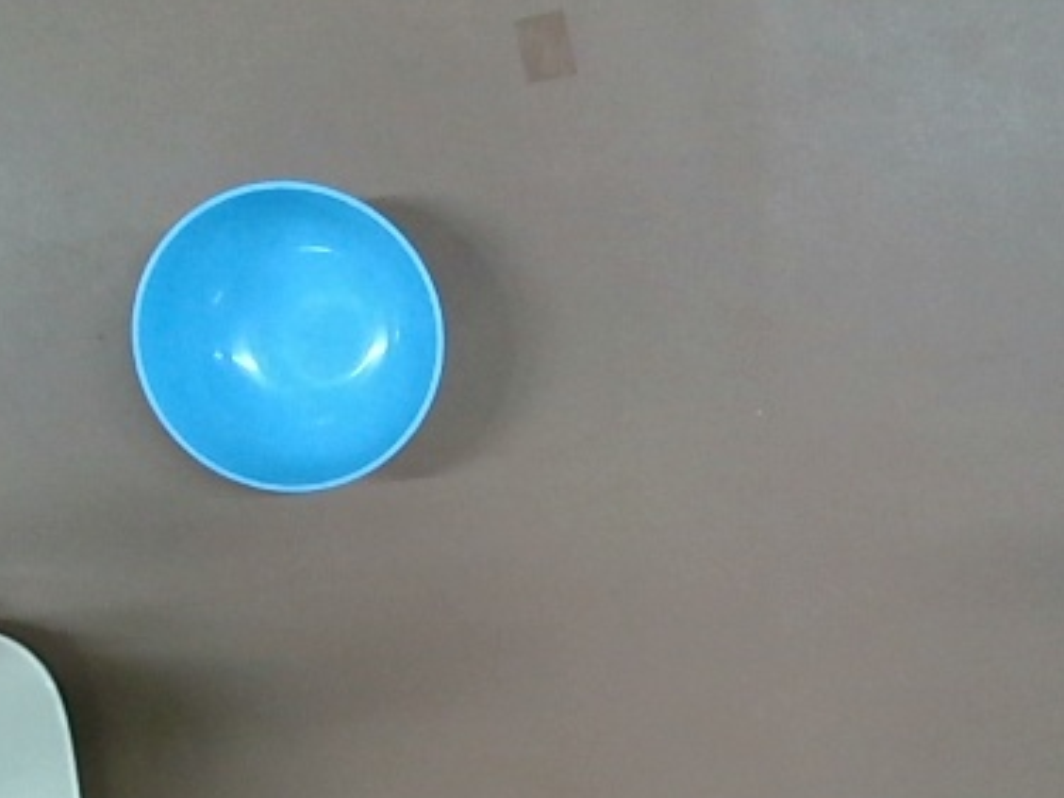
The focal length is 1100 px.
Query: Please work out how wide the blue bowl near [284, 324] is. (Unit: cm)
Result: About 13.4 cm.
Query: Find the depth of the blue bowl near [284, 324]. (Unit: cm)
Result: About 51.9 cm.
